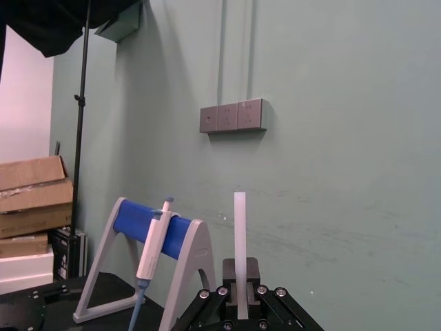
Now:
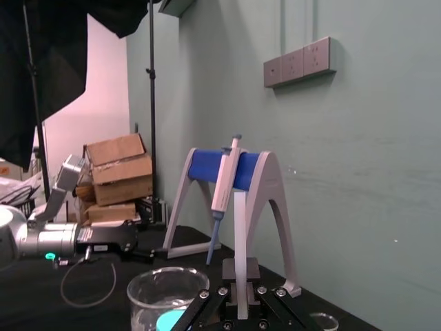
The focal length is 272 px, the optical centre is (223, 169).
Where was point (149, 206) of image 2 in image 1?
[66, 239]
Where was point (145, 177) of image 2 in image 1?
[64, 205]
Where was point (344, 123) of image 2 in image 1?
[272, 179]
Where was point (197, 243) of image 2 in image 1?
[119, 299]
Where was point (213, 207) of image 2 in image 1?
[138, 276]
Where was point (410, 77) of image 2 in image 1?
[326, 147]
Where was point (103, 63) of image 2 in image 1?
[22, 71]
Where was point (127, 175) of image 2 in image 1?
[41, 203]
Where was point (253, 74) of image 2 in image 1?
[189, 116]
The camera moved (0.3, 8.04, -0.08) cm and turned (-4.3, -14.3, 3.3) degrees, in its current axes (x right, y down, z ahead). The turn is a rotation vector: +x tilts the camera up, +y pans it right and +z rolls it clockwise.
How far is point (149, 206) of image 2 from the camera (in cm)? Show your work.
In image 1: (66, 239)
Lens distortion: small
Corrected for the turn = (66, 239) rotated by (4.3, 14.3, -3.3) degrees = (151, 218)
Disparity in y = 218 - 206 = 12 px
Pixels from centre = 218 - 169 = 49 px
Depth = (focal length × move down - pixels from centre × move ahead) / disparity = (272 × 8.04 - 49 × (-0.08)) / 12 = (2186.88 - (-3.92)) / 12 = 2190.8 / 12 = 182.6 cm
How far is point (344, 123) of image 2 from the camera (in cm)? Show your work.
In image 1: (272, 179)
Lens distortion: small
Corrected for the turn = (272, 179) rotated by (4.3, 14.3, -3.3) degrees = (347, 153)
Disparity in y = 153 - 123 = 30 px
Pixels from centre = 153 - 169 = -16 px
Depth = (focal length × move down - pixels from centre × move ahead) / disparity = (272 × 8.04 - (-16) × (-0.08)) / 30 = (2186.88 - 1.28) / 30 = 2185.6 / 30 = 72.9 cm
